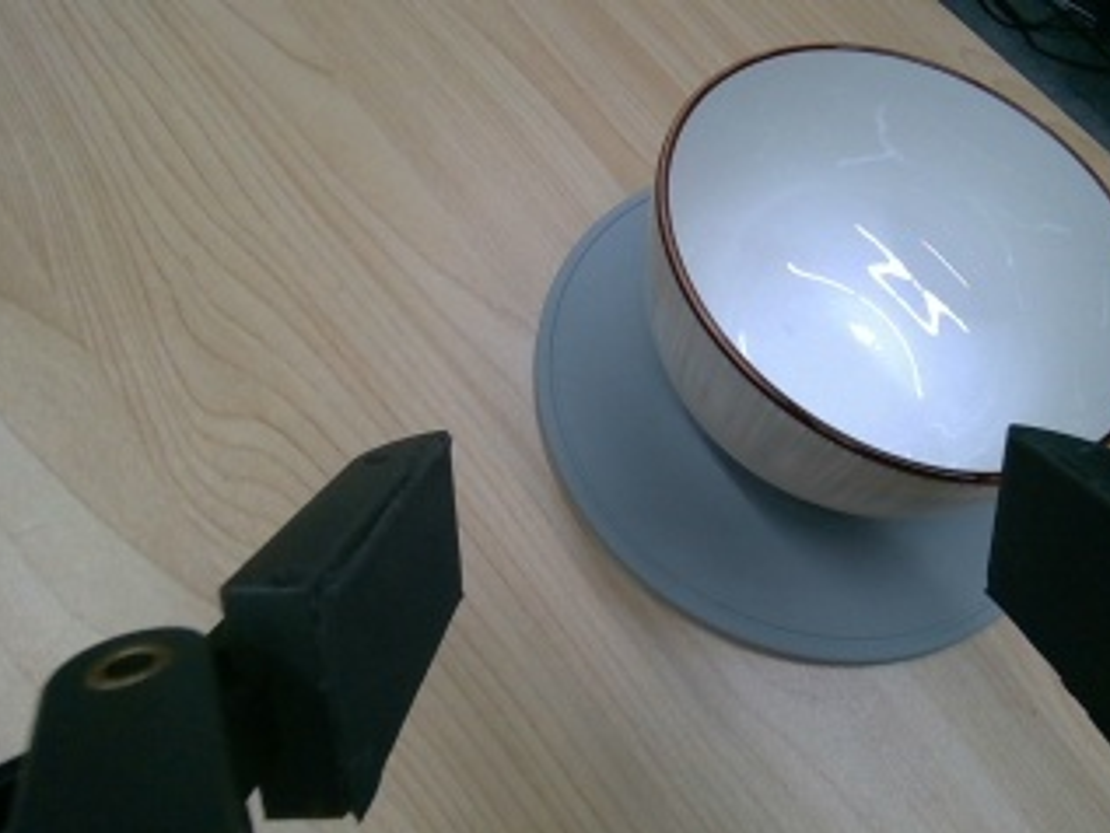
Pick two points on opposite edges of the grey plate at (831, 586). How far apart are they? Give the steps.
Actual size ≈ 13.8 cm
Edges: (546, 301), (936, 647)
Size in the image = √((936 - 546)² + (647 - 301)²) = 521 px
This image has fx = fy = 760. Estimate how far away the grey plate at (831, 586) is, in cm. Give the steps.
Distance from the camera = focal length · actual size / size in the image = 760 · 13.8 / 521 = 20.1 cm
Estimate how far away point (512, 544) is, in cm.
18.5
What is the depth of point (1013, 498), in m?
0.091
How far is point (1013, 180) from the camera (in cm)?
18.0
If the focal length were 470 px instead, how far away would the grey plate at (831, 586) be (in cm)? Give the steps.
Distance from the camera = focal length · actual size / size in the image = 470 · 13.8 / 521 = 12.4 cm
